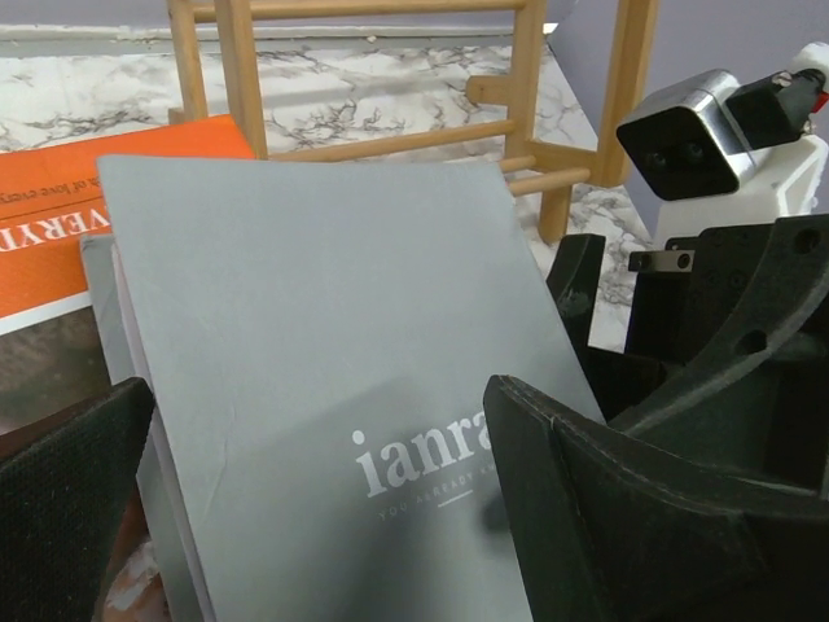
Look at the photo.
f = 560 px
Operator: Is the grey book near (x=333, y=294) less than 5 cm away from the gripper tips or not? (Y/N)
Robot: Y.
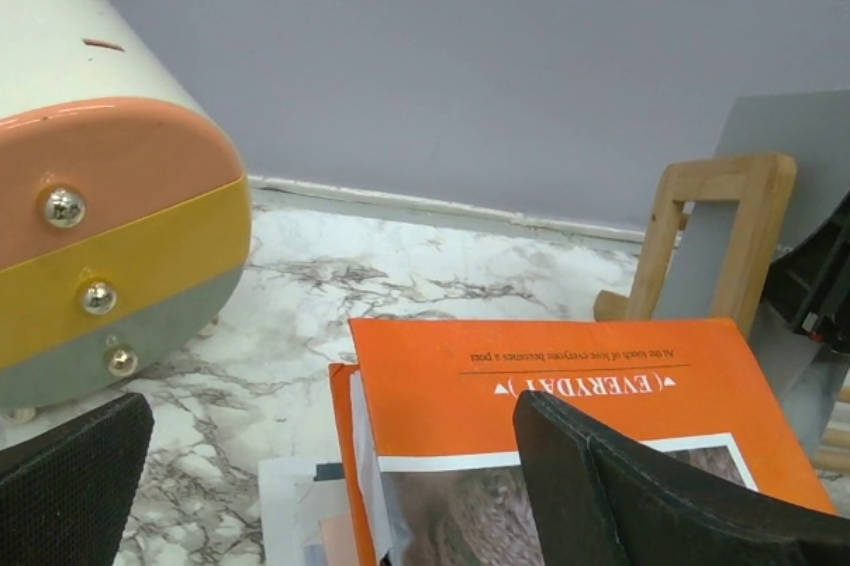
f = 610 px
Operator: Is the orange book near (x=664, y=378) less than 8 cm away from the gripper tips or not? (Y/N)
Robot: N.
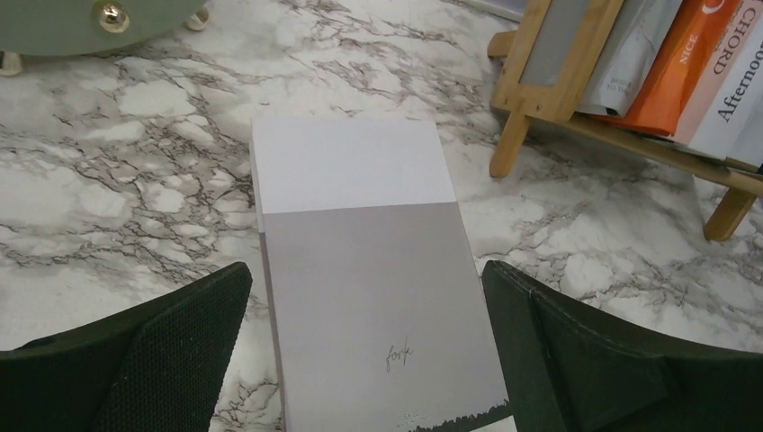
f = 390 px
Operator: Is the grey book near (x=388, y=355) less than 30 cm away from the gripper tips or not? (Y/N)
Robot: Y.
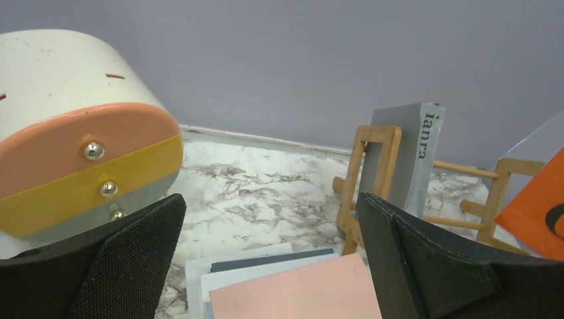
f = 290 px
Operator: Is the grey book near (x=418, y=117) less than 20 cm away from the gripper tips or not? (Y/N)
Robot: N.
